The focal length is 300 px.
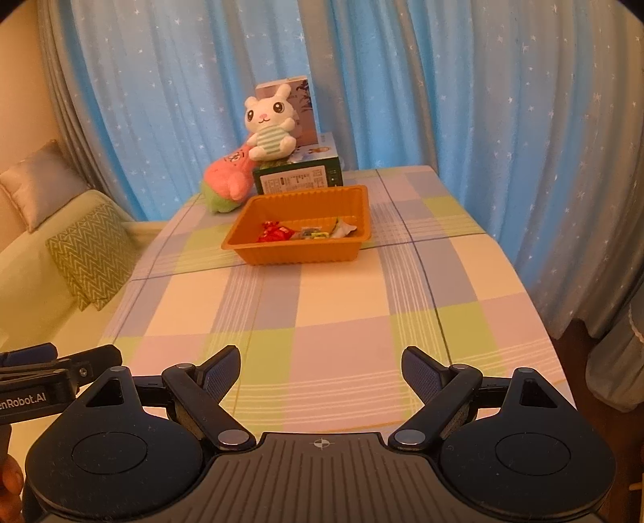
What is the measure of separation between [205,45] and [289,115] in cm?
52.5

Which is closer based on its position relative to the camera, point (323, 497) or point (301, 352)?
point (323, 497)

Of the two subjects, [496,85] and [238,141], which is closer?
[496,85]

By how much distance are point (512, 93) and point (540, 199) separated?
40.9cm

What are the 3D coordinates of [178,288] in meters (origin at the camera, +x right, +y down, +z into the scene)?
(-0.293, 0.021, 0.570)

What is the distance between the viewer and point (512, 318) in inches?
15.28

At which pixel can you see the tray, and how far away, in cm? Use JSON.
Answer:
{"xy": [297, 251], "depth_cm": 53.1}

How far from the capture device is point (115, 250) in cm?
115.9

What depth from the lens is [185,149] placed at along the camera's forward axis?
3.523 feet

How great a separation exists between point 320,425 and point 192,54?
1117 mm

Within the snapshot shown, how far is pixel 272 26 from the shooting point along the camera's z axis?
0.683m

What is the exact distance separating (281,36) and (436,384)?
1016mm

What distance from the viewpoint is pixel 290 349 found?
0.426 metres

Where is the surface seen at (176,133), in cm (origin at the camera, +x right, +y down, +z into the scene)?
(-59.5, -59.3, 103.2)

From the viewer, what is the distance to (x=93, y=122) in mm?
1025

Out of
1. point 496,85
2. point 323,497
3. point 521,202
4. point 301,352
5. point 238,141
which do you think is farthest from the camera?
point 238,141

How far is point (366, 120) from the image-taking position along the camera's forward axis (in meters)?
0.868

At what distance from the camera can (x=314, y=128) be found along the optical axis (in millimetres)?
712
